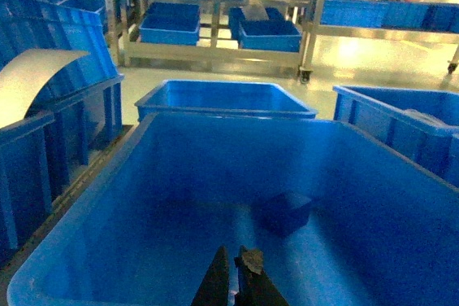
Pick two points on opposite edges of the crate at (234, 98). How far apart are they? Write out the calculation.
True span ≈ 32.9 cm
Endpoints: (139, 100), (296, 98)
Span in the image = √((296 - 139)² + (100 - 98)²) = 157 px
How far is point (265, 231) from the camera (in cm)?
51.0
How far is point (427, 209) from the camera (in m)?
0.327
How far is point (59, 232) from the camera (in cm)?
20.1
